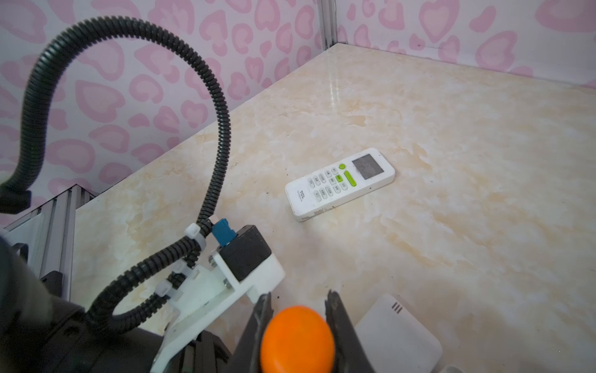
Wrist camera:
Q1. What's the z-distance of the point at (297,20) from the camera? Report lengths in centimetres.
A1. 56.3

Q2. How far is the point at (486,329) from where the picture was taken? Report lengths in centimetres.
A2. 16.9

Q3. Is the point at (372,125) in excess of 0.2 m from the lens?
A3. yes

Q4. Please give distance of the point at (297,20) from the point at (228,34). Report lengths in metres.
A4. 0.201

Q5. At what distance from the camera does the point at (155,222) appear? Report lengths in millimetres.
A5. 328

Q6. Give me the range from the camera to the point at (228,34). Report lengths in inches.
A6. 19.1

